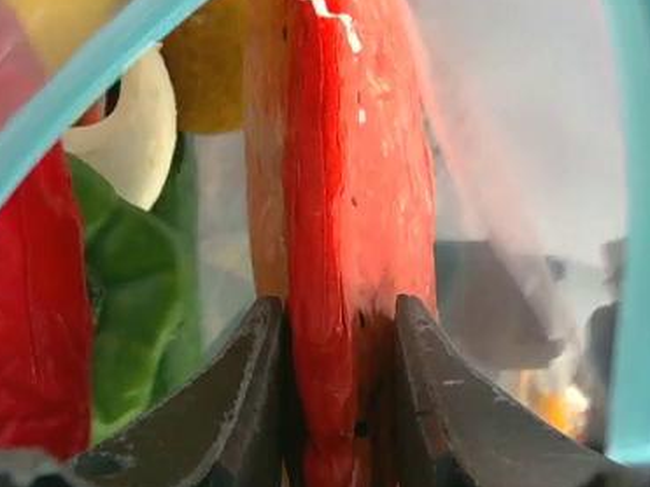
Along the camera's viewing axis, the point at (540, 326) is 44.1 cm out.
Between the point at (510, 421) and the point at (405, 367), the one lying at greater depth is the point at (405, 367).
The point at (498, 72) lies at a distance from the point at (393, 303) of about 61.1 cm.
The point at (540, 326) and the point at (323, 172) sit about 35.0 cm from each other.
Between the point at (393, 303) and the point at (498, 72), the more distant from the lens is the point at (498, 72).
